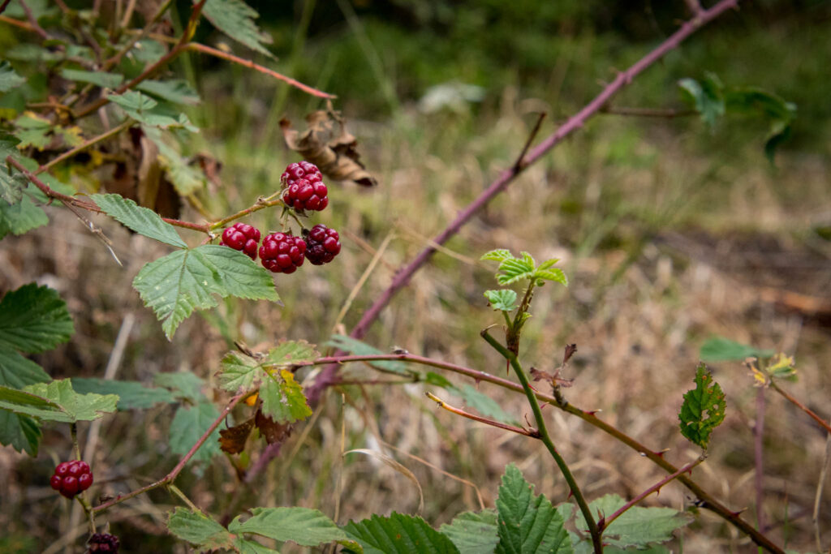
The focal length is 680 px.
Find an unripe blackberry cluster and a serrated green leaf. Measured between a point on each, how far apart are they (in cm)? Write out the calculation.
Unripe blackberry cluster: at (287, 242), depth ~ 18.6 cm
Serrated green leaf: at (200, 282), depth ~ 17.9 cm
Offset across the image ~ 2.4 cm
Depth offset = 18.6 - 17.9 = 0.7 cm
Straight-line distance = sqrt(offset across the image**2 + depth offset**2) = sqrt(2.4**2 + 0.7**2) = 2.5 cm
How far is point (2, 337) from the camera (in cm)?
22.5
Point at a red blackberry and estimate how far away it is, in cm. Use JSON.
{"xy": [304, 186], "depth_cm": 18.2}
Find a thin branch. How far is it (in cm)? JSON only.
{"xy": [181, 462], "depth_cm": 19.2}
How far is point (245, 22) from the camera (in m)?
0.249
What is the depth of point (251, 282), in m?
0.181
